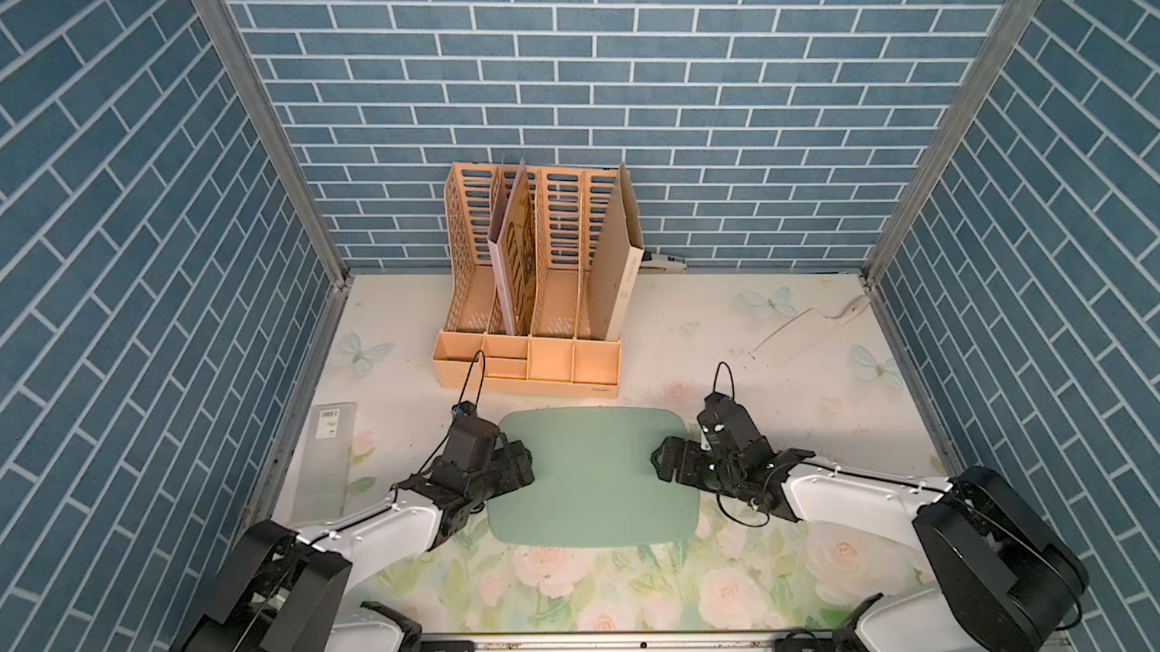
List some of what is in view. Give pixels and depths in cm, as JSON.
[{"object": "brown folder in organizer", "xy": [515, 279], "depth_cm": 95.9}, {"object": "peach desk file organizer", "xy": [536, 284], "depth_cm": 106.2}]
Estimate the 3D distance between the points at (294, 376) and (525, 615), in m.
0.654
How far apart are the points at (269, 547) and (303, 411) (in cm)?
63.2
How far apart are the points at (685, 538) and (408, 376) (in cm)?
57.7
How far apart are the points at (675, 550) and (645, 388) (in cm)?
29.4
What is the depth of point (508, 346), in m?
1.012
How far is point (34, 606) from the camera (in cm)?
57.6
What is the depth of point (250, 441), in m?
0.957
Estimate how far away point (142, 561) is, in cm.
71.8
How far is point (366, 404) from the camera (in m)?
1.018
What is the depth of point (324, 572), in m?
0.442
